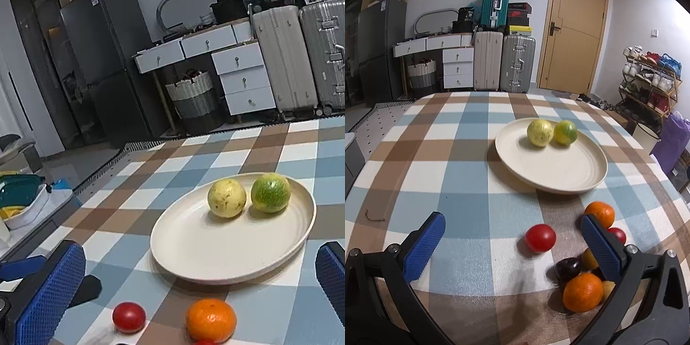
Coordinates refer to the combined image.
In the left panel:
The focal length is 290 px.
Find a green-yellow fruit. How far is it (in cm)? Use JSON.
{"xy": [270, 192], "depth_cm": 33.0}
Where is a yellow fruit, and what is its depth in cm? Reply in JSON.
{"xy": [226, 198], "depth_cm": 34.8}
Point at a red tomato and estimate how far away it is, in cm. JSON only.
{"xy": [128, 317], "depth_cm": 24.0}
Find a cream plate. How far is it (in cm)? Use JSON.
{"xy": [211, 254], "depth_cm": 32.1}
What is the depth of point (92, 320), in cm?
27.2
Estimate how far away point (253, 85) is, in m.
2.123
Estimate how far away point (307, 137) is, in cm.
53.7
